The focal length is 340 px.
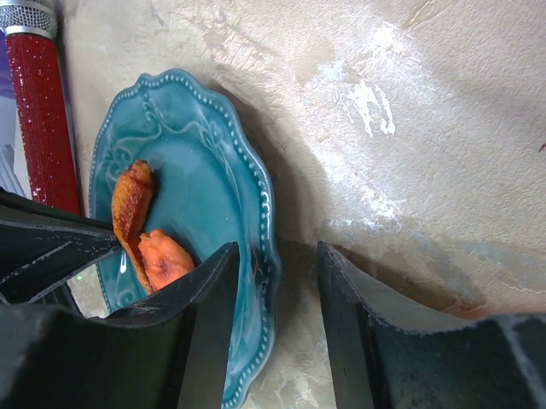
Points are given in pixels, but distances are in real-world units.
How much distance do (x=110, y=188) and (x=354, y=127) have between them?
192mm

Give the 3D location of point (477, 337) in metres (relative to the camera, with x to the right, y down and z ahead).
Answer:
(0.021, 0.013, 0.035)

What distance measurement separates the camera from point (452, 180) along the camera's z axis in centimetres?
11.5

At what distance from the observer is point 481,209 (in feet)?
0.361

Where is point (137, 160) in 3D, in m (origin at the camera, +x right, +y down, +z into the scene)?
(-0.087, -0.030, 0.204)

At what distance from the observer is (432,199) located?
120mm

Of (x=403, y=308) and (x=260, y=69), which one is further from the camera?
(x=260, y=69)

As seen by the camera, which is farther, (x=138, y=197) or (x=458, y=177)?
(x=138, y=197)

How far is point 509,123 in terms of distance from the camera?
0.102 meters

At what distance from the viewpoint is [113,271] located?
0.864ft

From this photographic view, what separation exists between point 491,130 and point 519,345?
0.312 feet

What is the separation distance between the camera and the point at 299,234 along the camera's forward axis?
0.161m

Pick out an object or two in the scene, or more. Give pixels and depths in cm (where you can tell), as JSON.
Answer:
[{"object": "counter", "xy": [277, 249]}, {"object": "red glittery cylinder", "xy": [38, 128], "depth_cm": 31.3}]

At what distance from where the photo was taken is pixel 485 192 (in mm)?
109

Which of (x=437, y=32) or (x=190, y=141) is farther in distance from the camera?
(x=190, y=141)

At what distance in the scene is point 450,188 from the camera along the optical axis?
0.379 ft

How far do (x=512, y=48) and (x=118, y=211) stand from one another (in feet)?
0.697

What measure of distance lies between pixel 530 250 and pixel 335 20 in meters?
0.111
